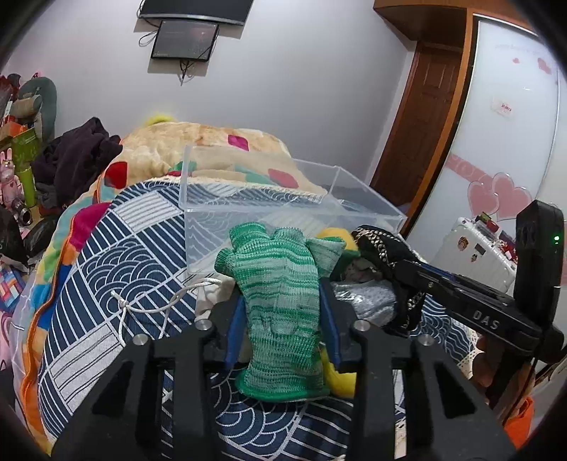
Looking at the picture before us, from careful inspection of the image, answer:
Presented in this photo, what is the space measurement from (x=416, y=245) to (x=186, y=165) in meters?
1.463

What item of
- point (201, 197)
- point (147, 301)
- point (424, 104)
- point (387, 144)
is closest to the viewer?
point (147, 301)

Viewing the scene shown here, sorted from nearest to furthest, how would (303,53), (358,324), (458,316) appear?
(358,324) → (458,316) → (303,53)

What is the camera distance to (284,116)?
156.0 cm

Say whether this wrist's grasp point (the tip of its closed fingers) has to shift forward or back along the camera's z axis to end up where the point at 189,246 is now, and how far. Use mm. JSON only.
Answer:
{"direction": "forward", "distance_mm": 33}

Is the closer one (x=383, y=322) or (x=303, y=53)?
(x=383, y=322)

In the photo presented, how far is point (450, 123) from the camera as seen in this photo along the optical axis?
0.897m

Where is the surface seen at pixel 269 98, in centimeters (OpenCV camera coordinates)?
(-10.7, -98.5, 142.2)

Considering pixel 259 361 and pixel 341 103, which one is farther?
pixel 341 103

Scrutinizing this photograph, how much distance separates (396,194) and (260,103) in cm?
154.2

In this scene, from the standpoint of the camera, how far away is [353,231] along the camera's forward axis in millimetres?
212

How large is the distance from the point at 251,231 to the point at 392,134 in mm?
2402

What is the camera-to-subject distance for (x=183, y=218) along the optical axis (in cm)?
24.2

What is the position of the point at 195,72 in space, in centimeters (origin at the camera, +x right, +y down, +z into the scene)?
(-59.1, -104.5, 108.0)

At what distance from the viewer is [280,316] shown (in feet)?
0.320

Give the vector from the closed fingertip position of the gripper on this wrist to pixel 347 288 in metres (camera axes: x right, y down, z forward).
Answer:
(0.049, 0.010, 0.029)

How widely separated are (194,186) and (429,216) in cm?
136.7

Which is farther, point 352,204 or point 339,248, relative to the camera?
point 352,204

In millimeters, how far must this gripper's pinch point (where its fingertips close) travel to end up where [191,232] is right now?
81

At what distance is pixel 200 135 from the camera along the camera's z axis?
0.694 m

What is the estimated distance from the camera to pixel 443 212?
107.4 centimetres

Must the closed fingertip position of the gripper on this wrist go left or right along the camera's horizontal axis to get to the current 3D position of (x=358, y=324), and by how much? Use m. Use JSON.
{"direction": "right", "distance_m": 0.029}

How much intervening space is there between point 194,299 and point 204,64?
1542 mm

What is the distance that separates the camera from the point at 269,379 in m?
0.093

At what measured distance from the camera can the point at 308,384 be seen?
9.7 cm

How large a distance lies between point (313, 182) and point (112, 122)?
1.522 metres

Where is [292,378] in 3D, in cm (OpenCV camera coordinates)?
(0.4, 7.8, 9.5)
